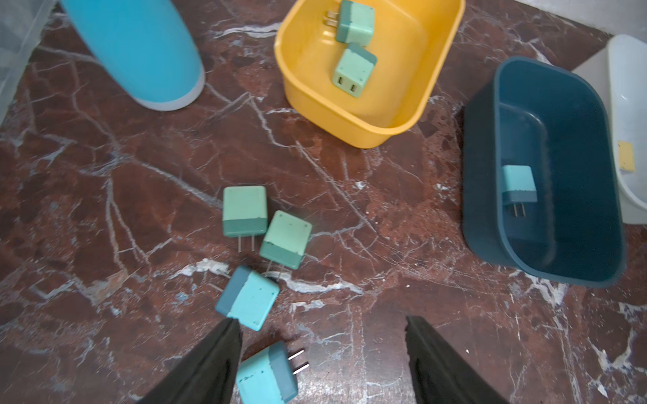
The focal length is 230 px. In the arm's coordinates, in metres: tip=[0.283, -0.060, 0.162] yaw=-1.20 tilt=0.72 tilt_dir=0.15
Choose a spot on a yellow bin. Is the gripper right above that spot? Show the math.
Yellow bin: pixel (416, 26)
Going straight down, the gripper lands at: (294, 286)
Error right in the picture ≈ 0.167 m
Error up in the picture ≈ 0.336 m
Picture right, in the arm's axes = (cos(yaw), sin(yaw)) = (cos(-1.20), sin(-1.20)) = (0.362, -0.932)
Picture up, in the arm's axes = (-sin(yaw), cos(yaw)) = (0.932, 0.362)
Move = error right * picture right + error up * picture up = 0.167 * (0.362, -0.932) + 0.336 * (0.932, 0.362) = (0.374, -0.034) m
Target = tip + move = (0.283, -0.060) + (0.374, -0.034) = (0.657, -0.094) m
Distance to move = sqrt(0.374^2 + (-0.034)^2) = 0.376 m
Lined up (within 0.02 m)? 0.376 >= 0.02, so no
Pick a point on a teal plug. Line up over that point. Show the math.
Teal plug: pixel (356, 65)
Going straight down, the gripper lands at: (294, 286)
Error right in the picture ≈ 0.064 m
Error up in the picture ≈ 0.238 m
Picture right, in the arm's axes = (cos(yaw), sin(yaw)) = (cos(-1.20), sin(-1.20)) = (0.362, -0.932)
Picture up, in the arm's axes = (-sin(yaw), cos(yaw)) = (0.932, 0.362)
Move = error right * picture right + error up * picture up = 0.064 * (0.362, -0.932) + 0.238 * (0.932, 0.362) = (0.245, 0.027) m
Target = tip + move = (0.283, -0.060) + (0.245, 0.027) = (0.528, -0.033) m
Distance to move = sqrt(0.245^2 + 0.027^2) = 0.246 m
Lined up before the move (within 0.02 m)? 0.246 >= 0.02, so no
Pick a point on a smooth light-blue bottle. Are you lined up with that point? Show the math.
Smooth light-blue bottle: pixel (135, 35)
Going straight down, the gripper lands at: (294, 286)
Error right in the picture ≈ -0.136 m
Error up in the picture ≈ 0.187 m
Picture right, in the arm's axes = (cos(yaw), sin(yaw)) = (cos(-1.20), sin(-1.20)) = (0.362, -0.932)
Picture up, in the arm's axes = (-sin(yaw), cos(yaw)) = (0.932, 0.362)
Move = error right * picture right + error up * picture up = -0.136 * (0.362, -0.932) + 0.187 * (0.932, 0.362) = (0.125, 0.194) m
Target = tip + move = (0.283, -0.060) + (0.125, 0.194) = (0.408, 0.134) m
Distance to move = sqrt(0.125^2 + 0.194^2) = 0.231 m
Lined up (within 0.02 m)? 0.231 >= 0.02, so no
